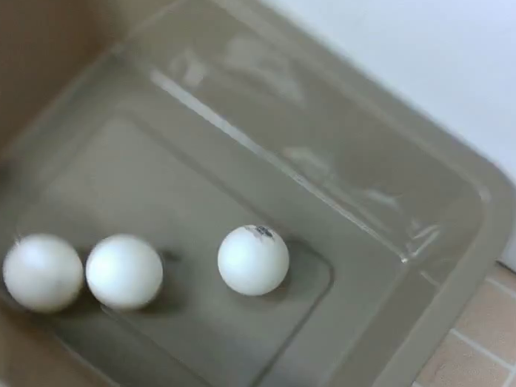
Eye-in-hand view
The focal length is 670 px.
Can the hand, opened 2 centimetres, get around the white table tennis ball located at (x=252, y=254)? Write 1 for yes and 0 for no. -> 0
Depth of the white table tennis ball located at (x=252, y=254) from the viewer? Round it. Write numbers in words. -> Thirty-six centimetres.
